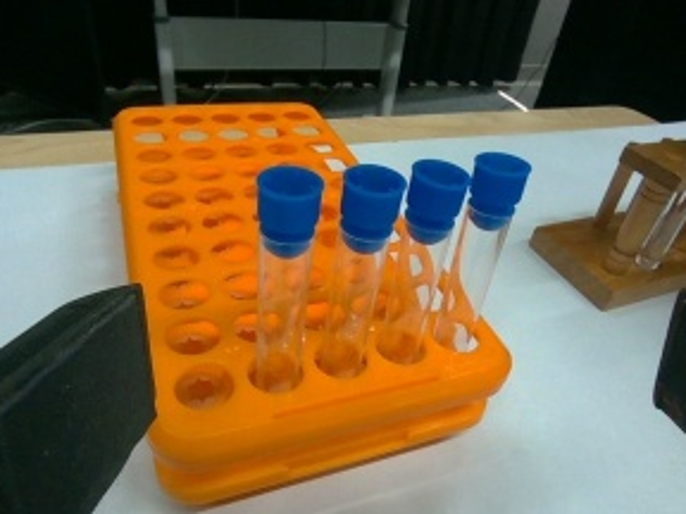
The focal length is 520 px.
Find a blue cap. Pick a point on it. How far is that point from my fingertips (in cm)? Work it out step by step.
Where the fingertips would meet: at (402, 316), depth: about 11.2 cm
Blue cap: at (289, 184), depth: about 12.8 cm
Ahead = object depth - fingertip depth = 12.8 - 11.2 = 1.6 cm
Right of the fingertips: about -2.7 cm
Down from the fingertips: about -3.2 cm
Total distance = sqrt(ahead^2 + right^2 + down^2) = sqrt(1.6^2 + (-2.7)^2 + (-3.2)^2) = 4.5 cm
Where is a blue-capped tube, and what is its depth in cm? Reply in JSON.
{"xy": [437, 189], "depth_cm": 13.5}
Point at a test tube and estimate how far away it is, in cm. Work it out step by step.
Location: (375, 184)
Opposite edges: (334, 266), (380, 276)
Size in pixels = sqrt((380 - 334)^2 + (276 - 266)^2) = 47 px
Physical size: about 1.3 cm
Depth = focal length * physical size / size in pixels = 520 * 1.3 / 47 = 14.4 cm
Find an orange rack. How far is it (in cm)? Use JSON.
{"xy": [244, 439], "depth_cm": 15.0}
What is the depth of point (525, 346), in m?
0.26
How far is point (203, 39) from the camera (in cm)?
154.0
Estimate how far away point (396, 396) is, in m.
0.17
